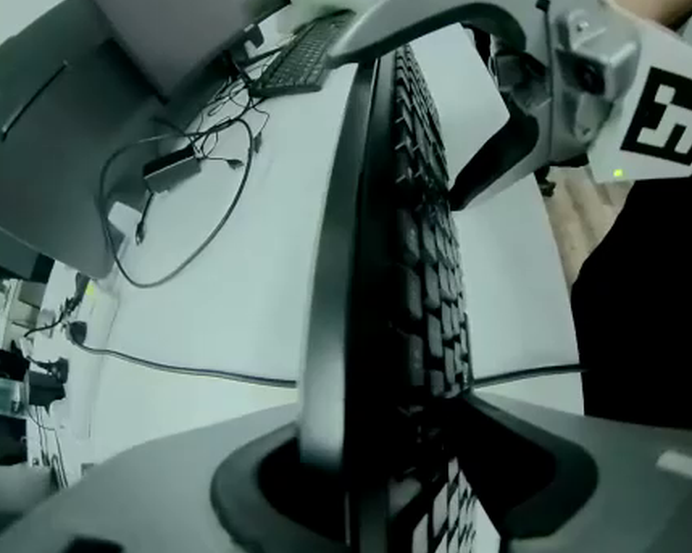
Prompt: Depth order question: does the spot at [305, 237] come after the spot at [194, 257] going away from the camera? (Y/N)
Response: N

Prompt: Tell me the distance from the viewpoint to the spot at [563, 376]. Answer in inches. Round it. Leave out the unit.
Response: 5

Prompt: Depth-wise, which is further back, the spot at [462, 58] or the spot at [255, 105]?
Response: spot at [255, 105]

Prompt: What's the distance to the spot at [518, 112] from the camera position? Answer in inches. Round it. Leave out the unit.
Response: 4

Prompt: what depth is the spot at [320, 70] at
Answer in inches. Round it. Leave out the unit.
Response: 15

Prompt: Determine the distance from the spot at [194, 257] to the spot at [563, 376]. Answer in inches. Round it. Leave out the unit.
Response: 15

